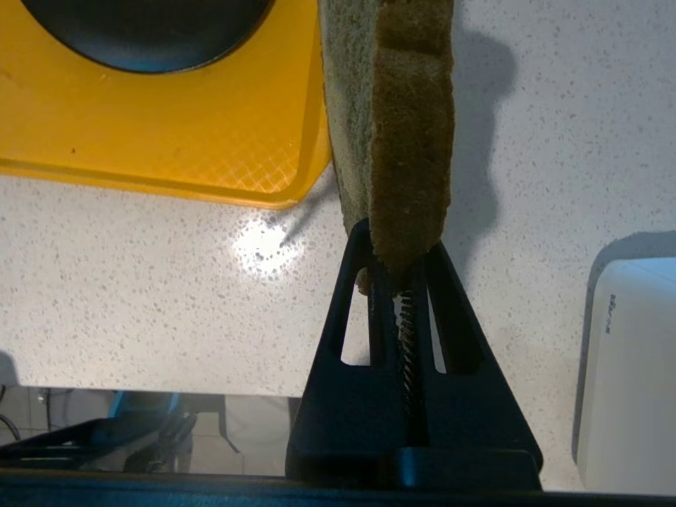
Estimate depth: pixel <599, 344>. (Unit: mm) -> 378 mm from the camera.
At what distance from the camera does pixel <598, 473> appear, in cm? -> 38.9 cm.
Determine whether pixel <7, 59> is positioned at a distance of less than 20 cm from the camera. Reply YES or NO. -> NO
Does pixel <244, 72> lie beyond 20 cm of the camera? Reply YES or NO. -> YES
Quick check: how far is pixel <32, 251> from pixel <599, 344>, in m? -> Around 0.482 m, point to point.
